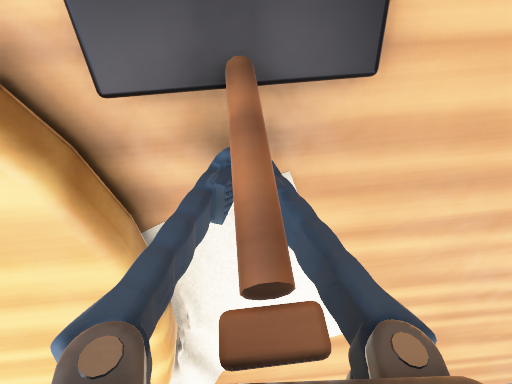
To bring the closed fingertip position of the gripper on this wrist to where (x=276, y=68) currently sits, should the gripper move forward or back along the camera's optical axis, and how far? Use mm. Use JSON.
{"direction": "back", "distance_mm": 26}

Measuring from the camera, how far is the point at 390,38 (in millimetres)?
161

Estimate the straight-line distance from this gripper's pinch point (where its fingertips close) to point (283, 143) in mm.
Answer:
37

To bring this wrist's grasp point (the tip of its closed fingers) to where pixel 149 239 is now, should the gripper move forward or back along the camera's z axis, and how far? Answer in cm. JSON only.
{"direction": "forward", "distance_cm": 4.9}

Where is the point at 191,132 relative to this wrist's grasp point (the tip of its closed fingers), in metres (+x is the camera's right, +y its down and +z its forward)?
(-0.034, -0.025, 0.005)

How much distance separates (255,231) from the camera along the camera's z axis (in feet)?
0.266

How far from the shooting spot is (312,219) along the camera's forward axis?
122mm

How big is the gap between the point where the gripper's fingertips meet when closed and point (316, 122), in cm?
6.0

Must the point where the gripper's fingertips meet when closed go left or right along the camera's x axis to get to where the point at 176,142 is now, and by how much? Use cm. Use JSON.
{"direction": "left", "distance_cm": 4.4}

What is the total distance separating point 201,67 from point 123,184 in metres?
0.103

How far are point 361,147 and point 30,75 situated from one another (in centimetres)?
21.1

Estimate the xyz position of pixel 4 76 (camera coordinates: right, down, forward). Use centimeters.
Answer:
(-14.1, -6.5, 15.4)

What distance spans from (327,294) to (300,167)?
0.372 ft

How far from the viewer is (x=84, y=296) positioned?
0.190m

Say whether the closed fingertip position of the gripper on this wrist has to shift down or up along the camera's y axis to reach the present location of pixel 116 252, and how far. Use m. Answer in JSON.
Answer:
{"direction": "down", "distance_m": 0.053}

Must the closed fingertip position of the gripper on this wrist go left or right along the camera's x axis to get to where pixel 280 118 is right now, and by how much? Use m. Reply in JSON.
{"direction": "right", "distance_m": 0.025}

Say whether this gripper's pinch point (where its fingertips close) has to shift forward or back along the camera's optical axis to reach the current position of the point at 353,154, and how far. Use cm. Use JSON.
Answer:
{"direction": "forward", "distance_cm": 2.4}

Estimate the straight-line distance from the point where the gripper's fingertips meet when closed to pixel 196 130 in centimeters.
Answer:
4.0

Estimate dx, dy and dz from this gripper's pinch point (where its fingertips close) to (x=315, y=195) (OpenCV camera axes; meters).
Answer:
(0.056, 0.017, 0.041)

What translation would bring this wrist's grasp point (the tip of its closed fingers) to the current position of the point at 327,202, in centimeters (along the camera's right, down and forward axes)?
(6.7, 2.2, 4.6)
